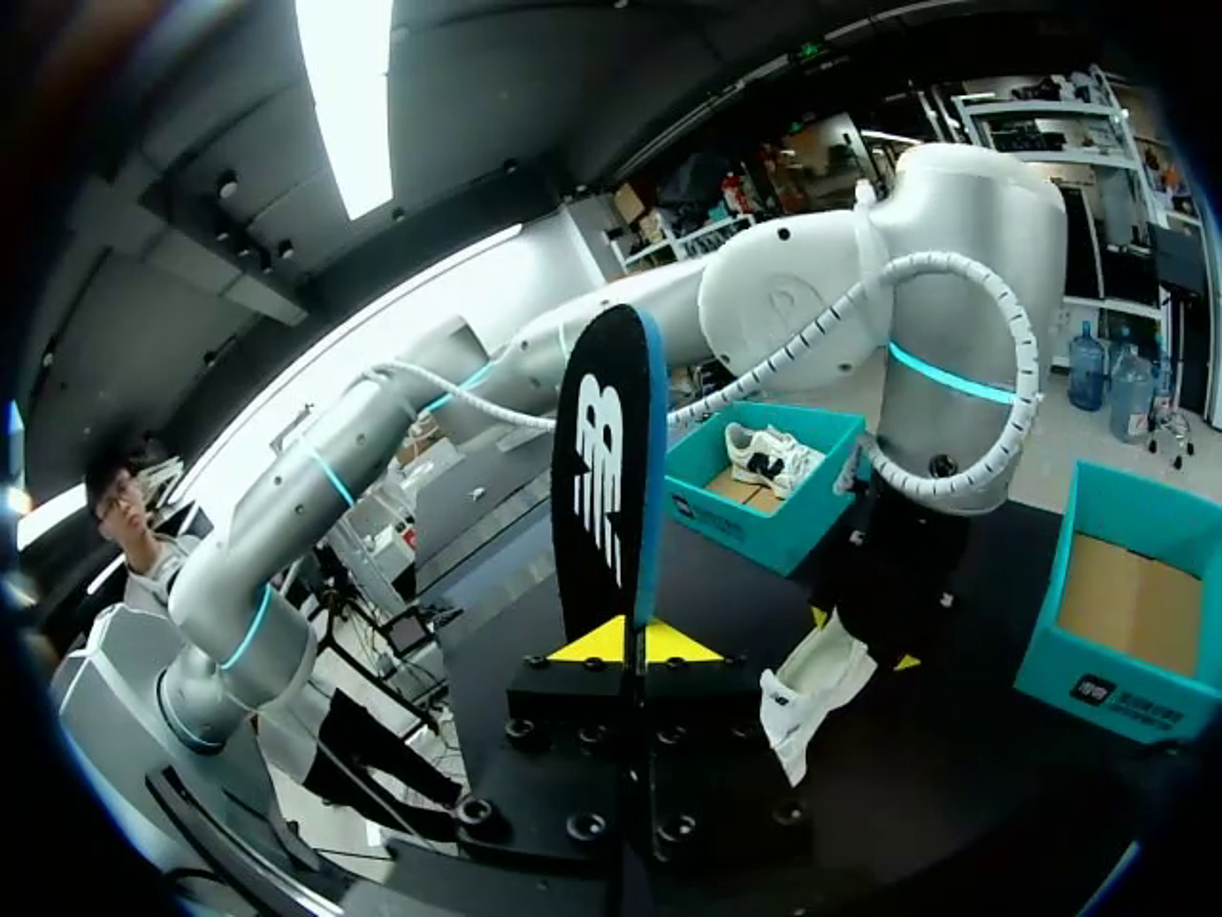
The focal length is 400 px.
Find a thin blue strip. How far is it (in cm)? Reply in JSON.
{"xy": [902, 354], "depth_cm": 16.6}
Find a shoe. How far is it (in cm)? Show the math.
Location: (766, 457)
Edge pixels: (757, 482), (779, 431)
Apparent size = sqrt((779 - 757)^2 + (482 - 431)^2) = 56 px
Actual size: about 11.9 cm
Depth = focal length * actual size / apparent size = 400 * 11.9 / 56 = 85.0 cm
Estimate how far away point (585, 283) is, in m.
4.634
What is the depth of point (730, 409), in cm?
93.8
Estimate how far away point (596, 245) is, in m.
4.554
